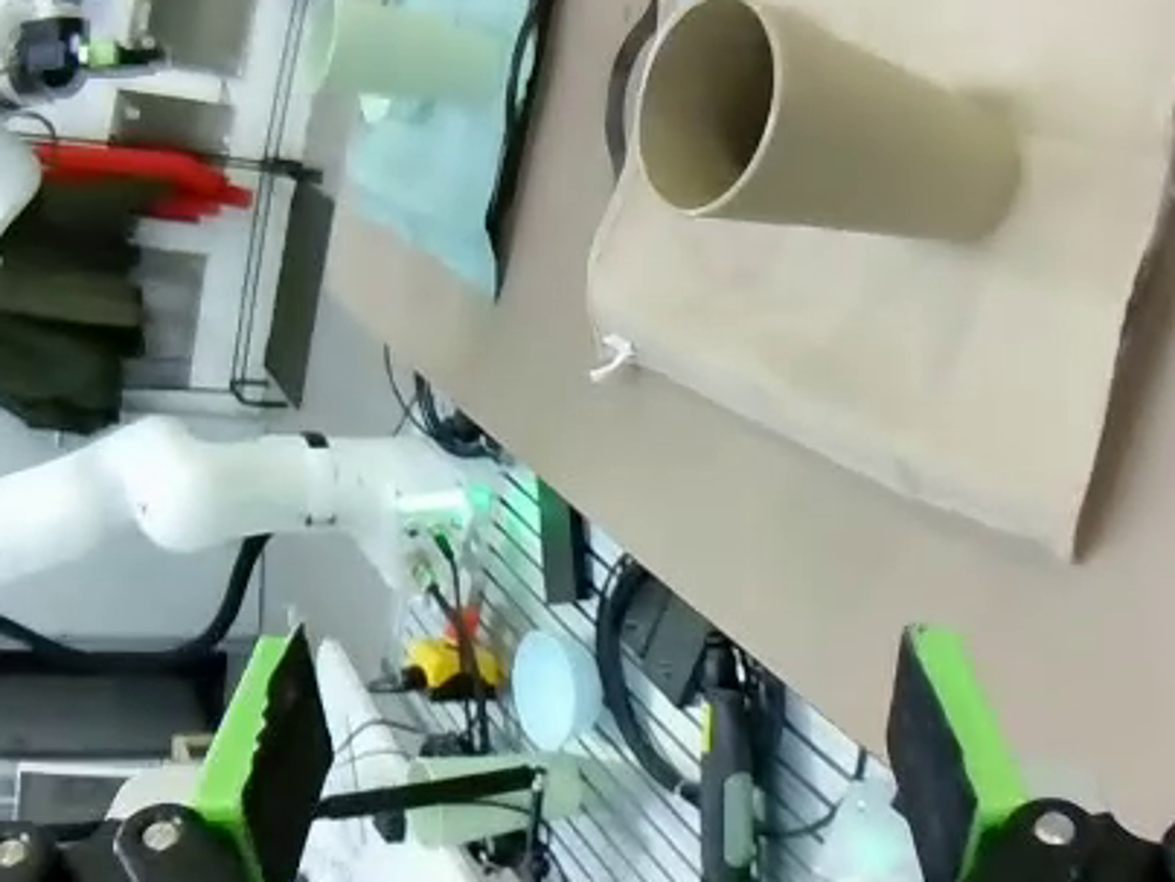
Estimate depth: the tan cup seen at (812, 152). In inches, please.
14.5 in.

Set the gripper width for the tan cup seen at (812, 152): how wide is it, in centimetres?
7.4 cm.

